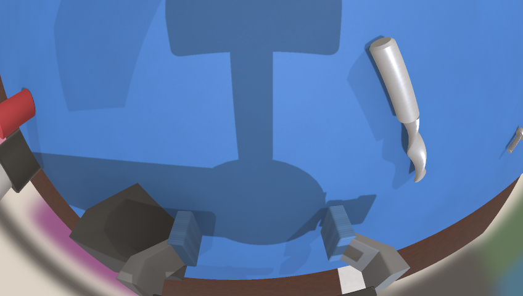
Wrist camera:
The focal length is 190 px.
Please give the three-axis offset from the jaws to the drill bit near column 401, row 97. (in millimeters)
52 right, 77 up, 9 back
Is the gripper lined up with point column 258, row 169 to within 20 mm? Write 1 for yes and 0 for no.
0
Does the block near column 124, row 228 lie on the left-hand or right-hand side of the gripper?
left
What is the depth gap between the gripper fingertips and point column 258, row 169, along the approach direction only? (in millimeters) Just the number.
6
